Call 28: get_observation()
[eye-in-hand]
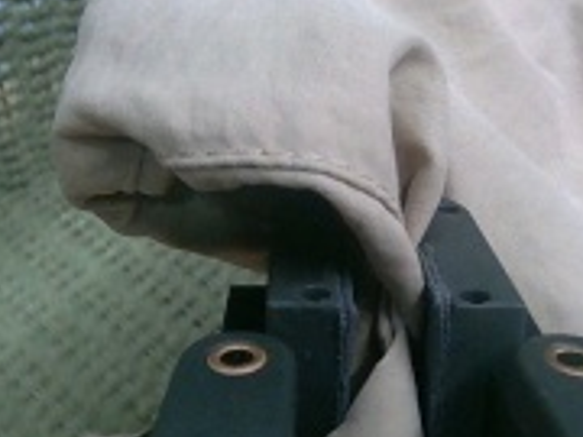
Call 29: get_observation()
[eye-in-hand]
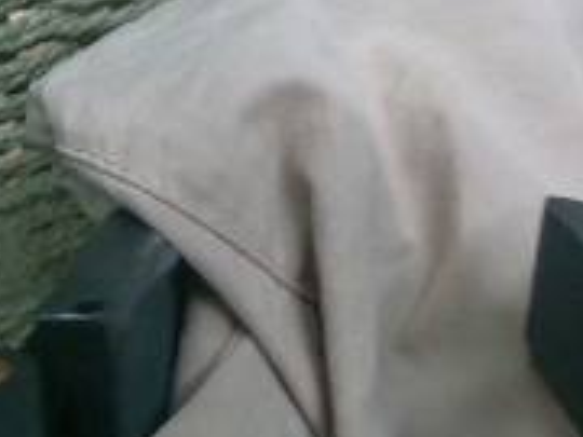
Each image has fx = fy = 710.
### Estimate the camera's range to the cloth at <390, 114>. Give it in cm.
About 12.8 centimeters.

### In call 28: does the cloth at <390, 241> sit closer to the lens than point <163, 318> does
Yes.

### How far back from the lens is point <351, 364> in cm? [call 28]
About 8.8 centimeters.

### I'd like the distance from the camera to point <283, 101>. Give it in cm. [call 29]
About 9.9 centimeters.

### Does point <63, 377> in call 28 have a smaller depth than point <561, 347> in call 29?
No.

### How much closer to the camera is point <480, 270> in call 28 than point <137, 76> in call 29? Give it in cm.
2.0 centimeters.

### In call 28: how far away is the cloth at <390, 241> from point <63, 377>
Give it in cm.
About 27.4 centimeters.

